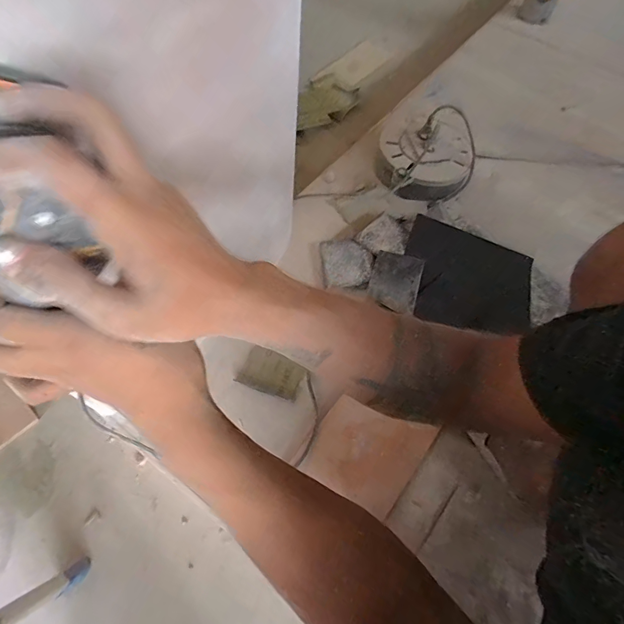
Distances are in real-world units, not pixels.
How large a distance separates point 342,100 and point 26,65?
115.5cm

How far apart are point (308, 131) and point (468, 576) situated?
3.856 ft

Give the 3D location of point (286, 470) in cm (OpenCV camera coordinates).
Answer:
(-2.0, 12.4, 30.2)

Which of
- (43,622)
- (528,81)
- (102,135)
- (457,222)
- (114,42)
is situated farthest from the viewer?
(528,81)

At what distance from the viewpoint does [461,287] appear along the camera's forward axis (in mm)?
798

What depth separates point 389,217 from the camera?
33.59 inches

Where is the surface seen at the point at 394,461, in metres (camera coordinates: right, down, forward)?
(0.136, 0.245, 0.632)

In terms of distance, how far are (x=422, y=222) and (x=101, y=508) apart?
81.7 centimetres

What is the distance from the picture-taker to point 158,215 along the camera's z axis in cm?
21.7

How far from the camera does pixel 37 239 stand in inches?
7.63

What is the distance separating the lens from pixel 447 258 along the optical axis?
2.655 ft

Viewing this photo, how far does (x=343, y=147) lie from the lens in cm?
124.7

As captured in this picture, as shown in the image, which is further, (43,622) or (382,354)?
(43,622)

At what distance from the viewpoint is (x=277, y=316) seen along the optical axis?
10.34 inches

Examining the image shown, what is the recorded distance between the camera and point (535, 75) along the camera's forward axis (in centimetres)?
112.5

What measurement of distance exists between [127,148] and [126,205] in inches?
1.41

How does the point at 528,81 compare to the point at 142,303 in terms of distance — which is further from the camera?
the point at 528,81

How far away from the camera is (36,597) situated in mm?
541

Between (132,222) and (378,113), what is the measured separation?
1194 mm

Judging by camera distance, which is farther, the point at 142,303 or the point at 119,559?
the point at 119,559

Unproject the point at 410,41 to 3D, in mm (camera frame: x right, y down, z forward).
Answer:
(379, -1045, 1483)

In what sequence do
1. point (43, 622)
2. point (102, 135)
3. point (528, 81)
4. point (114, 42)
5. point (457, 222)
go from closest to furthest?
point (102, 135) → point (114, 42) → point (43, 622) → point (457, 222) → point (528, 81)

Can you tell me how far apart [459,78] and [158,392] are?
49.31 inches
